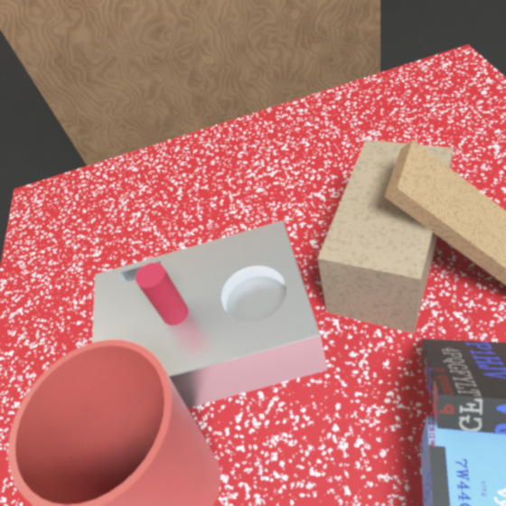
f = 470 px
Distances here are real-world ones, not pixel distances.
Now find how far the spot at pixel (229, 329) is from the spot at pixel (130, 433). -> 8cm
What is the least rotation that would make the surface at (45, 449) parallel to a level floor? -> 84 degrees
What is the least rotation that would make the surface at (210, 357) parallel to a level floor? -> 0 degrees
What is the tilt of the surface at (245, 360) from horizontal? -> 89 degrees
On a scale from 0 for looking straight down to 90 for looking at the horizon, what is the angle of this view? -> 40 degrees
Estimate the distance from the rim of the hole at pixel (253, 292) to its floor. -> 1cm
